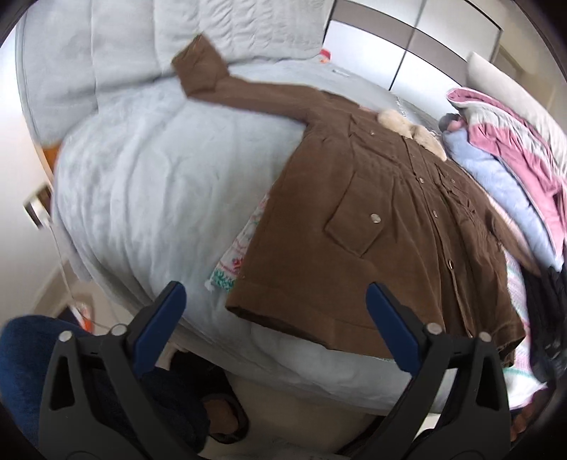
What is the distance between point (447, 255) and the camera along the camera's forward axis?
0.763 ft

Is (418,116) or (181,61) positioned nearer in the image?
(181,61)

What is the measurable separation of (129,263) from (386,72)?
237.6 centimetres

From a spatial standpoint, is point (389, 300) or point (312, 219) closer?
point (389, 300)

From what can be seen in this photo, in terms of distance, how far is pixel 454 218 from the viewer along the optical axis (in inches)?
11.30

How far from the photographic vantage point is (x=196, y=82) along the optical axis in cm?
35.3

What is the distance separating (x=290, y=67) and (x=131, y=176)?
854mm

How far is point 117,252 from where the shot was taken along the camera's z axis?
18.6 cm

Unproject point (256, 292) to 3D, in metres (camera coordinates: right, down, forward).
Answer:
(-0.014, 0.049, 0.158)

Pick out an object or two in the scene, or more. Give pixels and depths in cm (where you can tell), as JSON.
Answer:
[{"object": "large brown button-front coat", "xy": [372, 219], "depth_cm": 23.5}, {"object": "grey quilted headboard", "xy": [106, 46]}, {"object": "cream fur collar", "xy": [411, 129], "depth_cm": 50.2}]

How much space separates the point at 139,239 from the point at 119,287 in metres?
0.065

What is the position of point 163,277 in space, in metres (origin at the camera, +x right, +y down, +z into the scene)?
(-0.109, 0.050, 0.189)

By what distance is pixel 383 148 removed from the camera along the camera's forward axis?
38.5cm

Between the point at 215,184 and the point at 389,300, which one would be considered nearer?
the point at 389,300

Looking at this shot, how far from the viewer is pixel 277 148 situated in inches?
13.17

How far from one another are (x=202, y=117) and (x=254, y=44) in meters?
0.469

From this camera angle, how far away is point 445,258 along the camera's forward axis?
0.227 meters

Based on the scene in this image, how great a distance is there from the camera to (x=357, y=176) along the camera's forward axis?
0.285 m
